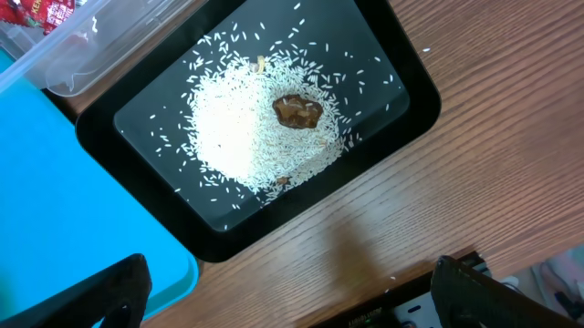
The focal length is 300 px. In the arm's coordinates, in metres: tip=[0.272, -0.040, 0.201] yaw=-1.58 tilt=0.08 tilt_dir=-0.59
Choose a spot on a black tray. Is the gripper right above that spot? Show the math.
Black tray: pixel (119, 147)
Going straight down, the gripper lands at: (282, 127)
Error right in the image: about -0.161 m
Error up in the image: about -0.021 m
Image right, in the arm's axes = (cos(yaw), sin(yaw)) = (cos(-1.58), sin(-1.58)) = (-0.009, -1.000)
Image up, in the arm's axes = (-sin(yaw), cos(yaw)) = (1.000, -0.009)
Move = error right * image right + error up * image up = -0.161 * (-0.009, -1.000) + (-0.021) * (1.000, -0.009) = (-0.020, 0.161) m
Goal = tip + move = (0.272, -0.040) + (-0.020, 0.161) = (0.252, 0.121) m
Distance to move = sqrt((-0.020)^2 + 0.161^2) = 0.162 m
Lined up (within 0.02 m)? 0.162 >= 0.02, so no
